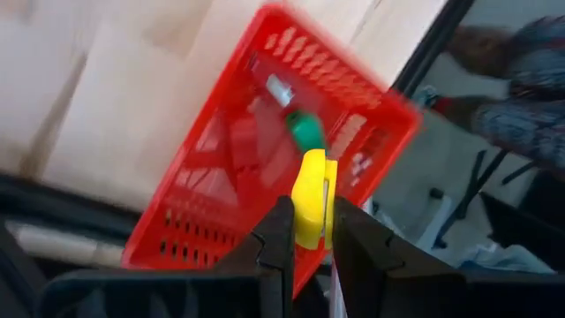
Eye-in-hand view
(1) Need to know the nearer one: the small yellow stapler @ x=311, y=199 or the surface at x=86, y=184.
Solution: The small yellow stapler @ x=311, y=199
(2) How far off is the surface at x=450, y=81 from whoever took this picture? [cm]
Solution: About 108.4 centimeters
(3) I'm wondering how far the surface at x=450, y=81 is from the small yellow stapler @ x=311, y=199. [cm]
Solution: About 120.7 centimeters
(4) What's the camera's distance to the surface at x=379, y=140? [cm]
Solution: About 18.6 centimeters
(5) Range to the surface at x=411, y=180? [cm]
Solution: About 146.2 centimeters
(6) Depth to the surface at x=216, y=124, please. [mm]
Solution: About 190 millimeters
